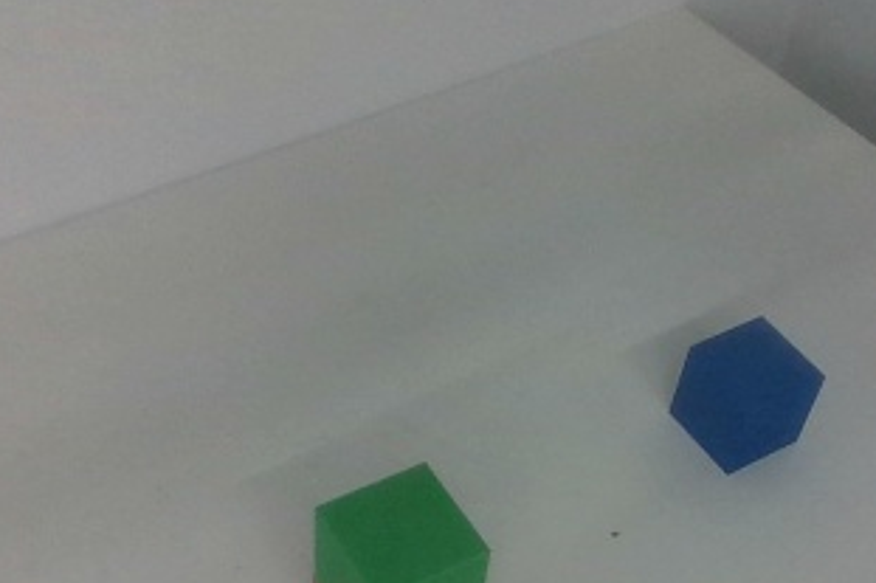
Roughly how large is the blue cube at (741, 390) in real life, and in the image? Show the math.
Real size ≈ 7.0 cm
Edge pixels: (696, 345), (792, 441)
Size in pixels = √((792 - 696)² + (441 - 345)²) = 136 px
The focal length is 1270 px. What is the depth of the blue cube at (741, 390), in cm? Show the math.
Depth = focal length · real size / size in pixels = 1270 · 7.0 / 136 = 65.4 cm
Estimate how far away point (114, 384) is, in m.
0.651
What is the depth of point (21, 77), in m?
0.647
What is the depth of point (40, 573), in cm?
57.7
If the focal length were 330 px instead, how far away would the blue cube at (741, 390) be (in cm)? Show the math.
Depth = focal length · real size / size in pixels = 330 · 7.0 / 136 = 17.0 cm
